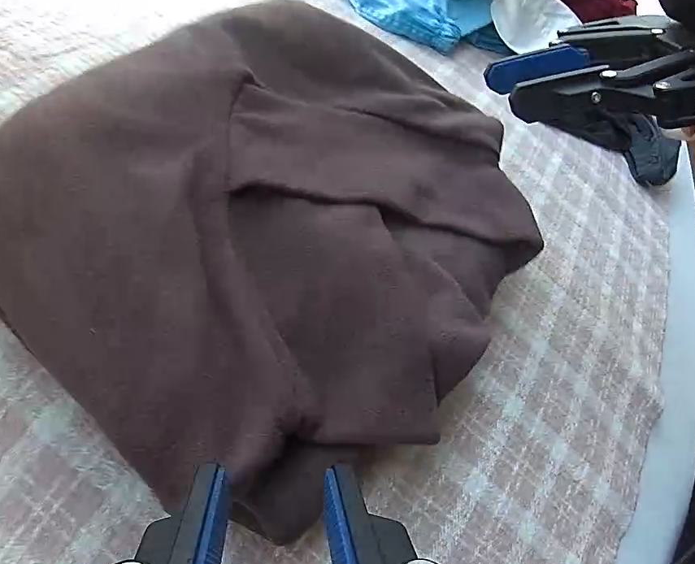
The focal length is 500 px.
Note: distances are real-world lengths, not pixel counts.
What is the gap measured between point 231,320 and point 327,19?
7.18 inches

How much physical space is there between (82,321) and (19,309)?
24 mm

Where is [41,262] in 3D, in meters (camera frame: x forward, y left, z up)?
(0.156, 0.109, 0.009)

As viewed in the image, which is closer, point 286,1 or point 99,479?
point 99,479

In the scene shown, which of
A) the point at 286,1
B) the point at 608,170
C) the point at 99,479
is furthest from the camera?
the point at 608,170

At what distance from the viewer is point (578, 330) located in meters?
0.288

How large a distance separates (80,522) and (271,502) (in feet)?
0.225

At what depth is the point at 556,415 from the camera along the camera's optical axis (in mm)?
247

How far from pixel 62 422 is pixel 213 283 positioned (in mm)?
76

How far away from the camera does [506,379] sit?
0.801ft

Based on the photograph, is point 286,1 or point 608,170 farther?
point 608,170

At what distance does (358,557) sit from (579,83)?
0.650ft

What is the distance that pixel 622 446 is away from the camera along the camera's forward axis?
0.258m

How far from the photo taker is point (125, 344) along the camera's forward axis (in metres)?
0.155

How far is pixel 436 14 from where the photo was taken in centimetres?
39.0

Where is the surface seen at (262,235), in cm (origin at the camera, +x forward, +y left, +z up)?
(19.4, 3.3, 1.8)

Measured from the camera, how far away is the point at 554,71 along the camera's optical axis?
19.7 cm

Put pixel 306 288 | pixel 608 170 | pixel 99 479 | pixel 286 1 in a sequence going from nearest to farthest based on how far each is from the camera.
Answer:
pixel 99 479
pixel 306 288
pixel 286 1
pixel 608 170

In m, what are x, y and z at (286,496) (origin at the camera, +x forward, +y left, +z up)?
(0.158, 0.020, -0.072)

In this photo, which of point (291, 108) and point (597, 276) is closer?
point (291, 108)

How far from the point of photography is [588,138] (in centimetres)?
43.8

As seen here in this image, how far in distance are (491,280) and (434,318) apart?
4.6cm

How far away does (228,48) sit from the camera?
223 millimetres
